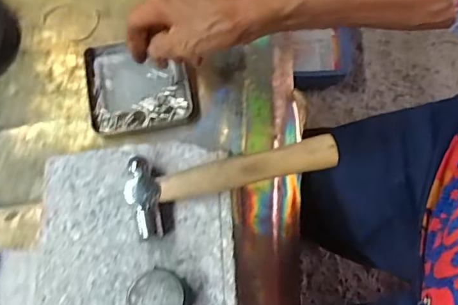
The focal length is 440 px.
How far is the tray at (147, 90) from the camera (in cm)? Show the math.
Opposite edges: (87, 90), (195, 90)
Real span ≈ 10.7 cm
Span in the image = 195 - 87 = 108 px
Distance from the camera = focal length · real span / span in the image = 440 · 10.7 / 108 = 43.6 cm
